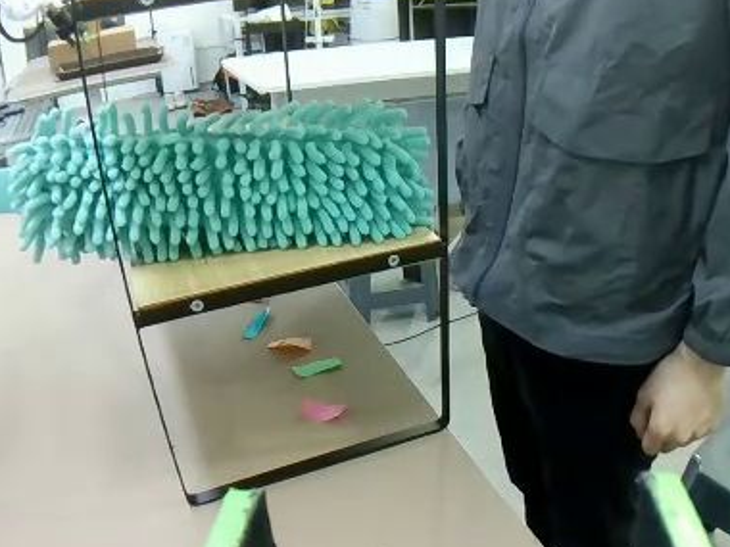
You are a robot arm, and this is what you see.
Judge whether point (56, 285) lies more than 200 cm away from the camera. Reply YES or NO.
NO
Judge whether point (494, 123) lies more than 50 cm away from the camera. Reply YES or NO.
YES
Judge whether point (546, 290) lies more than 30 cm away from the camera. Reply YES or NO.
YES
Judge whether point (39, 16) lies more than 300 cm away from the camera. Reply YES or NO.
NO
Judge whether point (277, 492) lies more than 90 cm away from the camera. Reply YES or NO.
NO
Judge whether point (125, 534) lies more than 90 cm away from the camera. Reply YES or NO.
NO
